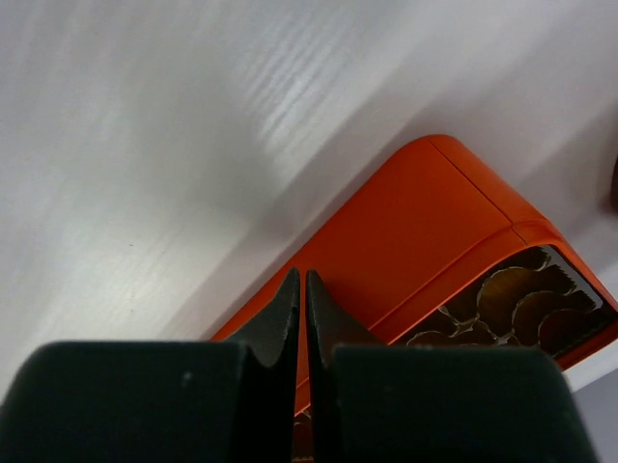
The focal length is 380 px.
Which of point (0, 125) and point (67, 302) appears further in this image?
point (67, 302)

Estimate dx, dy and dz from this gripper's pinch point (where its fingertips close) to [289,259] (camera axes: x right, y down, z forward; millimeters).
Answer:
(-6, -7, 19)

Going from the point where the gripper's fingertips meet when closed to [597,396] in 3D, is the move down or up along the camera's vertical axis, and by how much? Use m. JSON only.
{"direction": "down", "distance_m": 0.287}

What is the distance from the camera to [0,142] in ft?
0.330

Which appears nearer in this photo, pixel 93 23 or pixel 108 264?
pixel 93 23

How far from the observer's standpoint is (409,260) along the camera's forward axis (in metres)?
0.125

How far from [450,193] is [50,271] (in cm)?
14.1

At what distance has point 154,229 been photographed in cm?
13.5

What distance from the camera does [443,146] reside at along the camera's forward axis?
0.450 ft

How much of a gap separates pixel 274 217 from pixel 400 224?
4.8 centimetres

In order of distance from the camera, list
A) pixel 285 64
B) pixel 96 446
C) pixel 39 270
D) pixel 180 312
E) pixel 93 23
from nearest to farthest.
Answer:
pixel 96 446
pixel 93 23
pixel 285 64
pixel 39 270
pixel 180 312

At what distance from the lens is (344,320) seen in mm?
95

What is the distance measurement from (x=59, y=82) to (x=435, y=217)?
0.114m

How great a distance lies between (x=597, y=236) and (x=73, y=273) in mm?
302

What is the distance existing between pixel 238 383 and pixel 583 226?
0.272 metres

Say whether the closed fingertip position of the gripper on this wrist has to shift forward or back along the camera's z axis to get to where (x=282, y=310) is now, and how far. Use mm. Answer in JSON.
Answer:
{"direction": "back", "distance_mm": 48}

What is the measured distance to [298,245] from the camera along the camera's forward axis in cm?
16.5

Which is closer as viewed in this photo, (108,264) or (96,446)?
(96,446)

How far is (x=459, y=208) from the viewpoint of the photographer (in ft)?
0.392

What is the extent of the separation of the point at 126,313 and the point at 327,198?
9.8 centimetres

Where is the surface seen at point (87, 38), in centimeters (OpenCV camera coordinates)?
(-5.4, -4.8, 9.1)

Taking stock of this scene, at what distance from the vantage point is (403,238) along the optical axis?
0.427ft

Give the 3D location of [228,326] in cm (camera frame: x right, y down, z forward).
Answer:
(-4.0, 4.5, 18.3)

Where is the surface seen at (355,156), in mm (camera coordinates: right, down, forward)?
(17, -29, 142)

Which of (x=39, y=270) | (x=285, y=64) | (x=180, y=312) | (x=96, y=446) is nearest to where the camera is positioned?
(x=96, y=446)

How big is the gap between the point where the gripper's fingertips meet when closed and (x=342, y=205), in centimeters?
3.5

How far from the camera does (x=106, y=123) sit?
0.106 m
